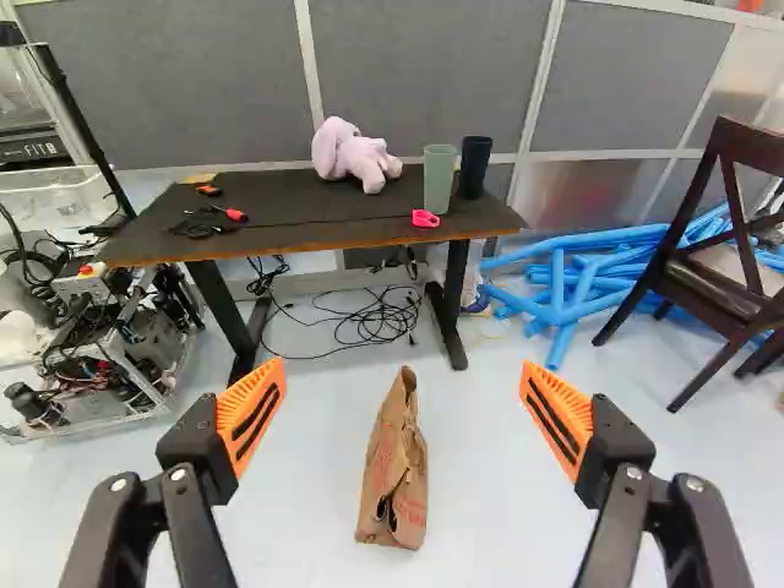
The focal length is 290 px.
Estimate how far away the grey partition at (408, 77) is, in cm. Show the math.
True span ≈ 80.3 cm
Endpoints: (320, 77), (533, 77)
Span in the image = 533 − 320 = 213 px
Depth = focal length × true span ÷ span in the image = 290 × 80.3 ÷ 213 = 109.3 cm
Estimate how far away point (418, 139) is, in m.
1.198
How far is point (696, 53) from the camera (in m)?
1.134
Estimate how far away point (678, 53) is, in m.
1.125
